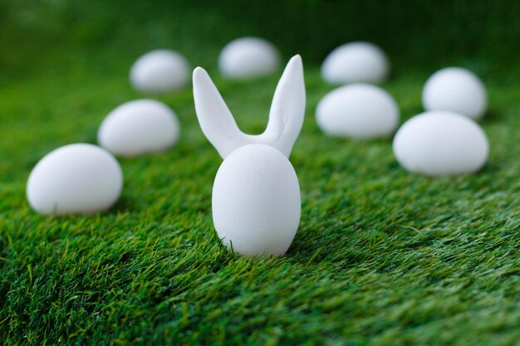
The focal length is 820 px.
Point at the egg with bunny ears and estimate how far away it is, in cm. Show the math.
Position in the image: (255, 167)
Endpoints: (258, 255), (288, 62)
Span in pixels = sqrt((288 - 258)**2 + (255 - 62)**2) = 195 px
Physical span ~ 9.7 cm
Distance from the camera = focal length * physical span / span in pixels = 820 * 9.7 / 195 = 40.8 cm
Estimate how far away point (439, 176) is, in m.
0.531
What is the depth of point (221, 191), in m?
0.408
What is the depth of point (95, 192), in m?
0.487
